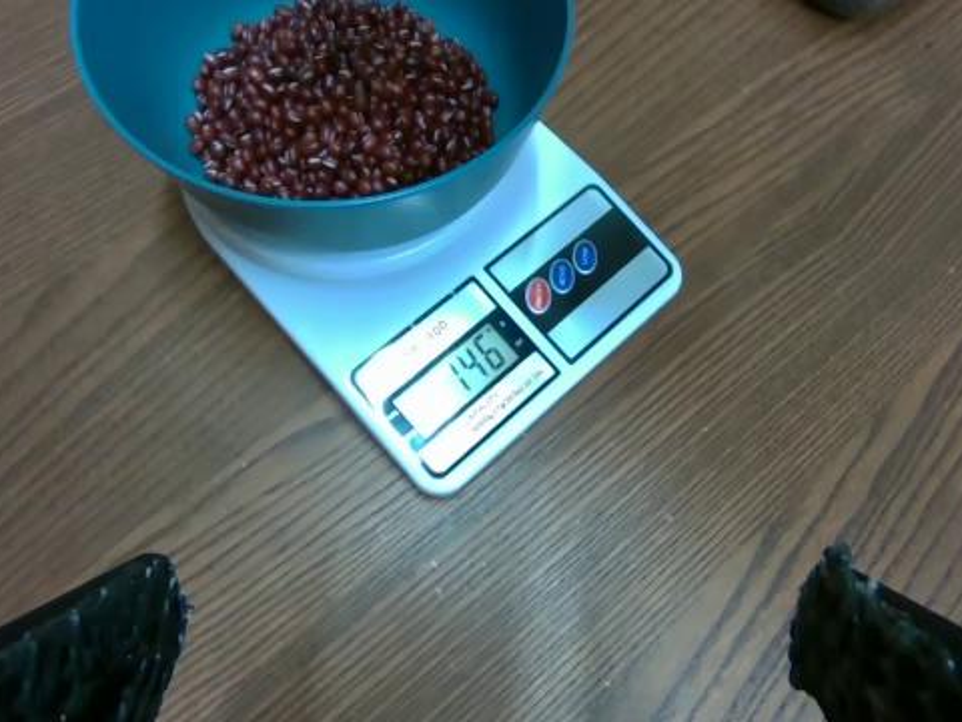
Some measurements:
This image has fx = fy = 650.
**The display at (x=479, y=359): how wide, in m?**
0.021 m.

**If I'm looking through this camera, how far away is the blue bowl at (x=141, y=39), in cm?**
24.0 cm.

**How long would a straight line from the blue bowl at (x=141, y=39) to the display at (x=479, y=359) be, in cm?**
17.6 cm.

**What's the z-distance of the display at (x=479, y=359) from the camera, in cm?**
26.9 cm.

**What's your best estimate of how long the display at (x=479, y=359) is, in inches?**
2.0 in.

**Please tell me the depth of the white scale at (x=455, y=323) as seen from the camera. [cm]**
27.1 cm.

